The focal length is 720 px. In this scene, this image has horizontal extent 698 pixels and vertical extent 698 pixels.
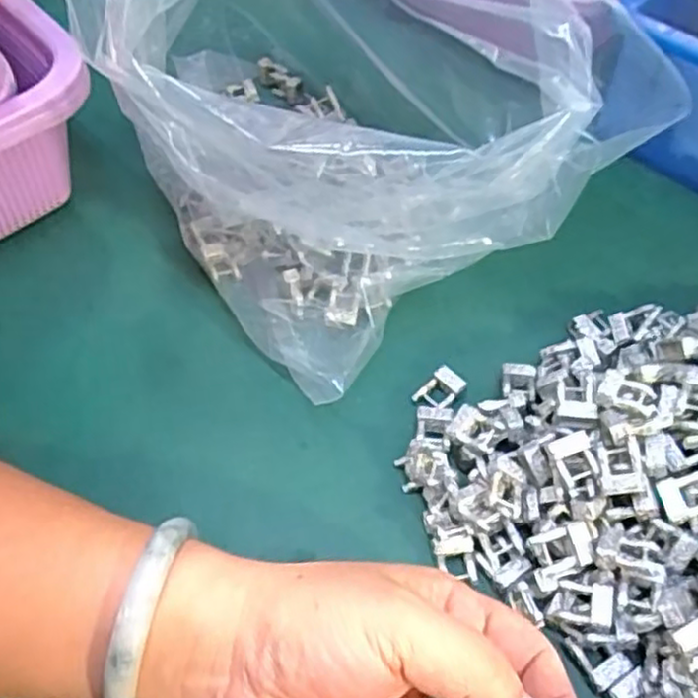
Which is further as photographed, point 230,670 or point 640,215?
point 640,215

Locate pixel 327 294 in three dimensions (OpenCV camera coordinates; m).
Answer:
(-0.011, -0.028, 0.377)

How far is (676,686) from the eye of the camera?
0.840 feet

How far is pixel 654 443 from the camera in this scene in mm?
286

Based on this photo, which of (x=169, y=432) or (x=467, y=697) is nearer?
(x=467, y=697)

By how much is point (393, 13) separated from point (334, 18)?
0.04 m

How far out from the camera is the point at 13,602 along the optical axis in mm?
234

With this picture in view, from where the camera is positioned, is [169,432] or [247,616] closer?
[247,616]

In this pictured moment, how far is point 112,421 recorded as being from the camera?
0.34m

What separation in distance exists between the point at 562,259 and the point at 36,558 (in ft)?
0.95

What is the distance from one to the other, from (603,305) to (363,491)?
0.17 m

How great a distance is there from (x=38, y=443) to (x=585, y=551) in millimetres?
242

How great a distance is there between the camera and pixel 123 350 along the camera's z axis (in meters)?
0.37

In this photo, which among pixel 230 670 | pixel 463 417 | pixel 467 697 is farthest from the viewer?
pixel 463 417

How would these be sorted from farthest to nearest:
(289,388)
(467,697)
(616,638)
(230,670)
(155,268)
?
(155,268) → (289,388) → (616,638) → (230,670) → (467,697)

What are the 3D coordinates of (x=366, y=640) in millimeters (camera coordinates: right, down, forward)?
(5, 83, 206)

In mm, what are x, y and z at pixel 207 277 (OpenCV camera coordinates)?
(-76, -38, 387)

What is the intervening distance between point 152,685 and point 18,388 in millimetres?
175

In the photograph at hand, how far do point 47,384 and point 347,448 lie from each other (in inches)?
5.85

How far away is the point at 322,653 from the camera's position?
0.680ft

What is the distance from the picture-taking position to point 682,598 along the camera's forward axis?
0.885ft

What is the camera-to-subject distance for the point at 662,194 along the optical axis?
0.43 meters

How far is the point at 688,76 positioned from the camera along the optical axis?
390 millimetres
